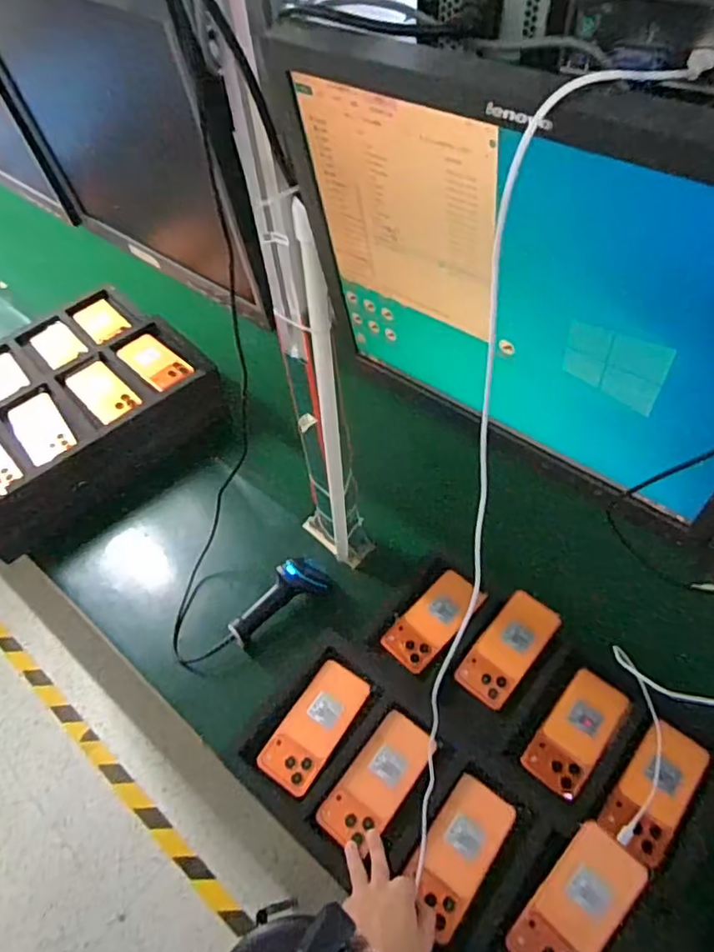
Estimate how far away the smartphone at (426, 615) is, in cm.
89.5
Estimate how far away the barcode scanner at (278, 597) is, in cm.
91.0
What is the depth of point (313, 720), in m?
0.785
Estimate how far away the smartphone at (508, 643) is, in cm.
84.8
